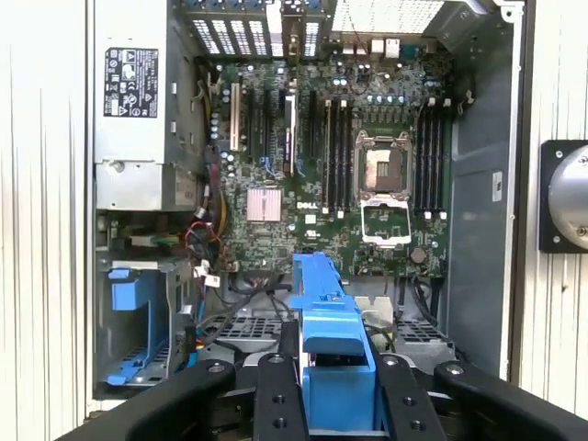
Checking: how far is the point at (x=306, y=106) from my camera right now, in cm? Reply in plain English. It's about 48.7 cm away.
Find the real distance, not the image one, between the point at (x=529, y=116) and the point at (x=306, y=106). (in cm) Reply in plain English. Approximately 25.9 cm.
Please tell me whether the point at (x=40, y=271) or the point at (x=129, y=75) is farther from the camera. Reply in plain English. That would be the point at (x=40, y=271).
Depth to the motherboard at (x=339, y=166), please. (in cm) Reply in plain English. It's about 48.8 cm away.
